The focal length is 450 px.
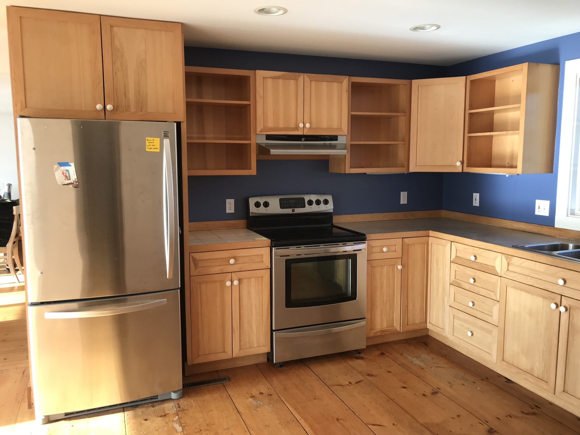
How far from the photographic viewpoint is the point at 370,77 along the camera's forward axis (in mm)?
3689

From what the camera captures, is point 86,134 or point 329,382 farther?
point 329,382

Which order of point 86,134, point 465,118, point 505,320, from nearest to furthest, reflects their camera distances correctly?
point 86,134
point 505,320
point 465,118

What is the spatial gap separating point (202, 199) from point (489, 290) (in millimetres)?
2141

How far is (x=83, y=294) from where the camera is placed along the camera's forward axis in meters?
2.51

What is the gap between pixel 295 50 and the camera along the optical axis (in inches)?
136

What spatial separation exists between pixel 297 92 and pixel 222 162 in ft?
2.54

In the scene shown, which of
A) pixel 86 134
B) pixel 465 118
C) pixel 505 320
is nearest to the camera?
pixel 86 134

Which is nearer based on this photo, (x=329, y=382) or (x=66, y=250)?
(x=66, y=250)

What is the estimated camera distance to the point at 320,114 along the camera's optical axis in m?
3.41

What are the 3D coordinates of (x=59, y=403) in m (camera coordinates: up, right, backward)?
(-1.05, -1.30, -2.54)

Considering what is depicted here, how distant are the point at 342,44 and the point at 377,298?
1909mm

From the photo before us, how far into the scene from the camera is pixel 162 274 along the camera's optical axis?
2666mm

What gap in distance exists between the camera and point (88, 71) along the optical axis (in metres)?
2.50

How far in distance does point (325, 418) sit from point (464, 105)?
2.51m

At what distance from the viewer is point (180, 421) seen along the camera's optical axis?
2.53m

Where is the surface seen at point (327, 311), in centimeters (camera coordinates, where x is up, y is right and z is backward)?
(-67, 27, -325)

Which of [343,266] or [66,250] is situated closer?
[66,250]

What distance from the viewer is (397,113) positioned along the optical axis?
12.0ft

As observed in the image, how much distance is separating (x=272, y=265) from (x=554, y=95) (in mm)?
2272

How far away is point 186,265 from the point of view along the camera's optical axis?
2.89m

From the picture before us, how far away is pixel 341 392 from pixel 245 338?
0.74m

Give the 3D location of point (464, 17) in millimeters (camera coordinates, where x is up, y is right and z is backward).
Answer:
(1181, 1030, -2660)
